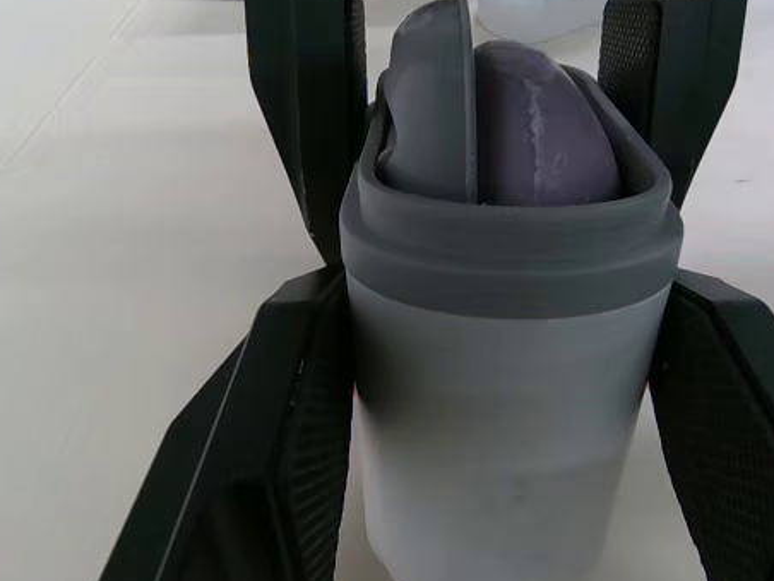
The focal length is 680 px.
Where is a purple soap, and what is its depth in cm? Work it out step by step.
Pixel: (543, 144)
Edges: (478, 124), (598, 121)
Span in pixels = sqrt((598 - 478)^2 + (124 - 121)^2) = 120 px
True span ≈ 1.5 cm
Depth = focal length * true span / span in pixels = 680 * 1.5 / 120 = 8.5 cm
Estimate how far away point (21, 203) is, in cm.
23.7
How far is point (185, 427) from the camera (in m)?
0.066
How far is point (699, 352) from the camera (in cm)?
7.8
